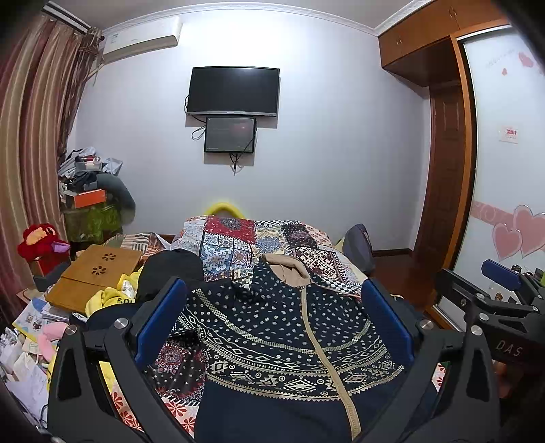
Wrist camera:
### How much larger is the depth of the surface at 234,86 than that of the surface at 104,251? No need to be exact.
By about 2 feet.

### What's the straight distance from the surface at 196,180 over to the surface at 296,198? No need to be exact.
I'd say 3 feet.

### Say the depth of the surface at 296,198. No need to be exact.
6 feet, roughly.

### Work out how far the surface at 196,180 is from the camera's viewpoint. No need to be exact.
5 feet.

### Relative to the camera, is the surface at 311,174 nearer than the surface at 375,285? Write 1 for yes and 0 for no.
0

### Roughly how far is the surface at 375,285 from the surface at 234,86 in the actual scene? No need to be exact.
About 6 feet apart.

